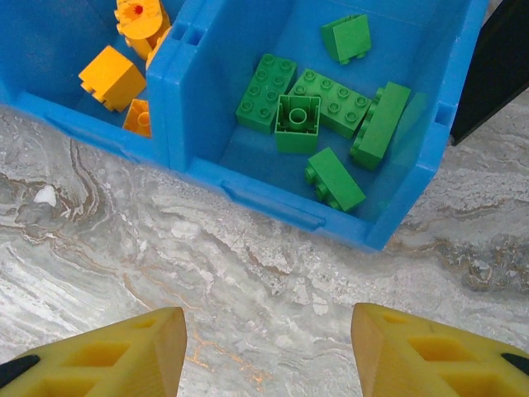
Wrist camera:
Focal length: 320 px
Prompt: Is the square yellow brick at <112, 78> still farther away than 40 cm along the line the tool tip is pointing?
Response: Nope.

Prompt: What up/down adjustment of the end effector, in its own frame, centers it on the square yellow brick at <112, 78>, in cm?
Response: It's 4.8 cm up in the gripper's frame.

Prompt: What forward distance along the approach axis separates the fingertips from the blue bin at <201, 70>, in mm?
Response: 142 mm forward.

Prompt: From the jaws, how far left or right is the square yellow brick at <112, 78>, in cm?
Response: It comes to 13.0 cm to the left.

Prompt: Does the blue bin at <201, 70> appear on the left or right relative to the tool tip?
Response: The blue bin at <201, 70>? left.

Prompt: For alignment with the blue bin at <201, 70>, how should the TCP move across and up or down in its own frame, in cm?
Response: It's 4.0 cm to the left and 5.9 cm up in the gripper's frame.

